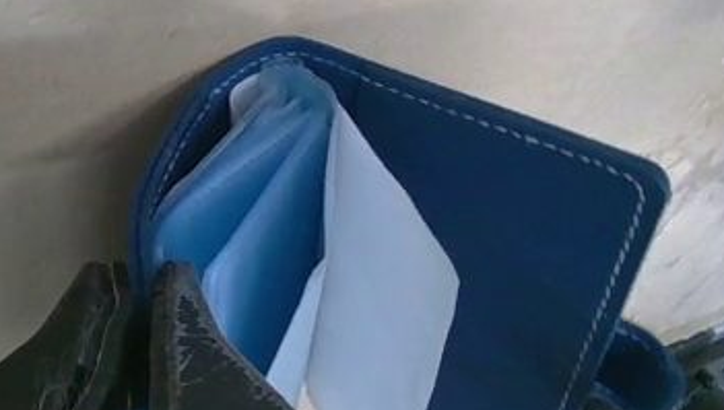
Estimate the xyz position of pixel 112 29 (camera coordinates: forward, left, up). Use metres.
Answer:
(0.151, 0.044, 0.031)

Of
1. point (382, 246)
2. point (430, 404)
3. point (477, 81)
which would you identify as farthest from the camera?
point (477, 81)

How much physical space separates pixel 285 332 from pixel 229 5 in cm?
6.4

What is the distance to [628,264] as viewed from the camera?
164mm

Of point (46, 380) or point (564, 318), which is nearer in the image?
point (46, 380)

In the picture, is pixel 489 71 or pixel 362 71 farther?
pixel 489 71

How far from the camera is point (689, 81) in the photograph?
32.6 cm

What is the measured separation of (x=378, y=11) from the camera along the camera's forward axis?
0.196 m

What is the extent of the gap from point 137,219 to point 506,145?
6.8 centimetres

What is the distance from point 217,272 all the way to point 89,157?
0.122ft

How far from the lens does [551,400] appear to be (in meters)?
0.178

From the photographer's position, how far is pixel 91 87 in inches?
6.11

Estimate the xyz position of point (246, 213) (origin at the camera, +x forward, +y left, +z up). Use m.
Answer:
(0.156, 0.021, -0.001)

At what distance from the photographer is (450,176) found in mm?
174

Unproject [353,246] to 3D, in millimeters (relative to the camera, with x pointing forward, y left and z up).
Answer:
(173, 2, -8)

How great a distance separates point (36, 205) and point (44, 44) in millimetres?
35

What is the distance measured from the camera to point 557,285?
0.561 ft

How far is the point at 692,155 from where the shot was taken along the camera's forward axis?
1.219 feet

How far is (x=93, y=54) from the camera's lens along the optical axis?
15.1 centimetres

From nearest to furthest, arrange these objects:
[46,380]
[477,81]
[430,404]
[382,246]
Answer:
[46,380] → [382,246] → [430,404] → [477,81]

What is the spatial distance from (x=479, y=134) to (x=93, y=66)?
0.072 m

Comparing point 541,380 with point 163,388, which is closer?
point 163,388
